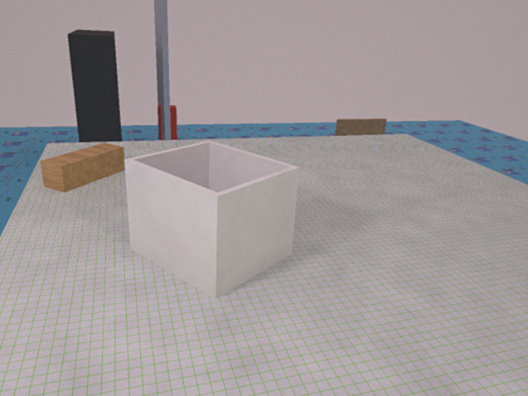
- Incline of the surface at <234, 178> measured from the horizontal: 90°
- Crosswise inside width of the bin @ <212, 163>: 12.7 centimetres
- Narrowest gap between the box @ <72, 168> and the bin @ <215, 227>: 23.8 centimetres
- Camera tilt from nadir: 68°
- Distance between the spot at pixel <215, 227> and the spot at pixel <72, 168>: 40.8 centimetres
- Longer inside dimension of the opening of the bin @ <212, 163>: 14.6 centimetres
